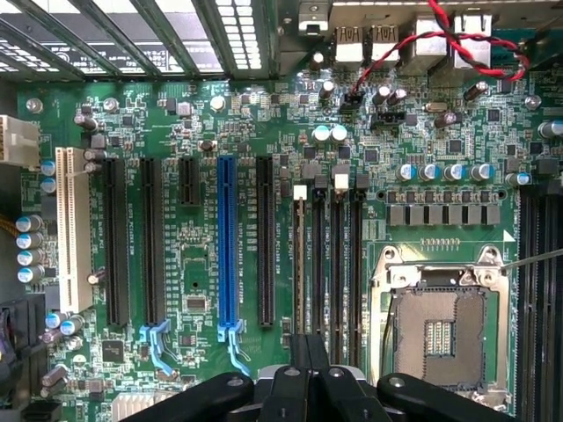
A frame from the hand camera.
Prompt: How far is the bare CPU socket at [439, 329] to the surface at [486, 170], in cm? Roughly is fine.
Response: It comes to 9 centimeters.

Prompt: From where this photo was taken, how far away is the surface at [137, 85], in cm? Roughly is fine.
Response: It's about 19 centimeters away.

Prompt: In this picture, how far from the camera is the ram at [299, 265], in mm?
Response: It's about 190 millimeters away.

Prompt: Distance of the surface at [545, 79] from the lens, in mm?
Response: About 187 millimeters from the camera.

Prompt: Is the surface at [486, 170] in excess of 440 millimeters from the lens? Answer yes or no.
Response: no

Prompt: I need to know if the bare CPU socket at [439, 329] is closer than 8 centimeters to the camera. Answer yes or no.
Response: no

